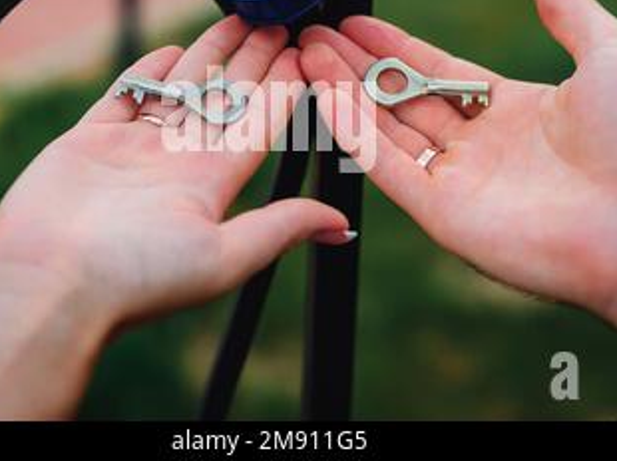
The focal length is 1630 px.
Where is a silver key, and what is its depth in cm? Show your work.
Position in the image: (188, 96)
Endpoints: (118, 82), (245, 106)
Size in pixels = √((245 - 118)² + (106 - 82)²) = 129 px
Actual size ≈ 5.6 cm
Depth = focal length · actual size / size in pixels = 1630 · 5.6 / 129 = 70.8 cm
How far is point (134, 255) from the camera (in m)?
0.633
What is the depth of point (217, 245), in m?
0.640
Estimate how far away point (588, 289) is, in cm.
66.8
